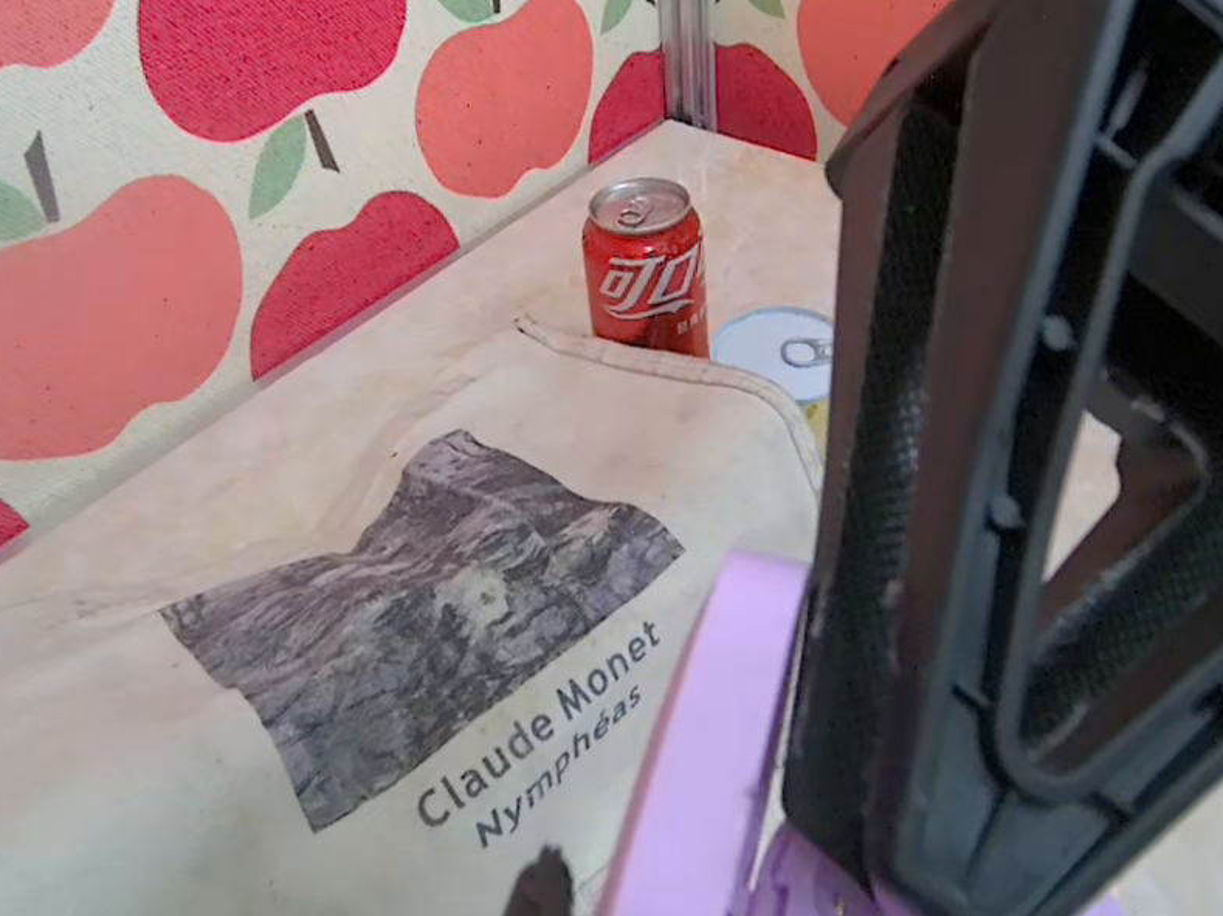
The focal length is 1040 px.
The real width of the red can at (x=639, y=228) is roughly 6.0 cm.
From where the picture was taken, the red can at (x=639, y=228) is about 53.2 cm away.
